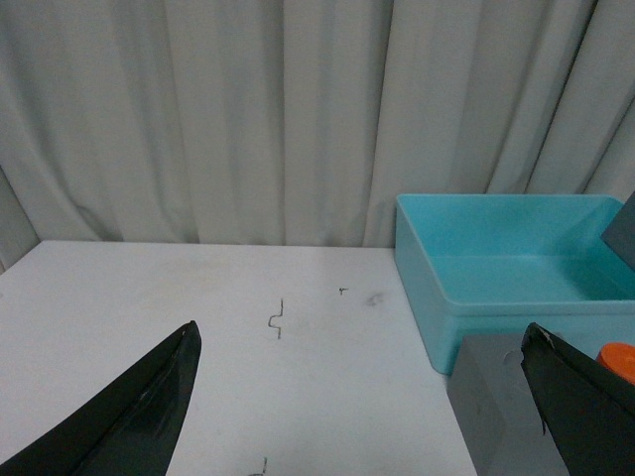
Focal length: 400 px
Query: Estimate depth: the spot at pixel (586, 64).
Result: Roughly 46.5 centimeters from the viewpoint.
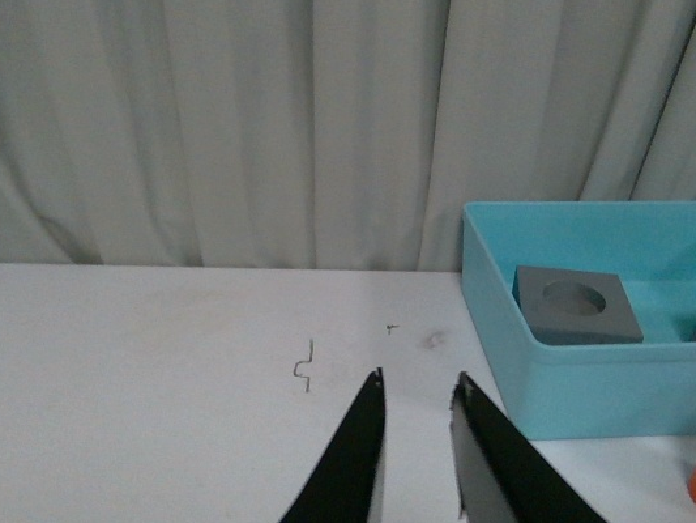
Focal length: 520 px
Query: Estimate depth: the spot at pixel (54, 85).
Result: Roughly 49.1 centimeters from the viewpoint.
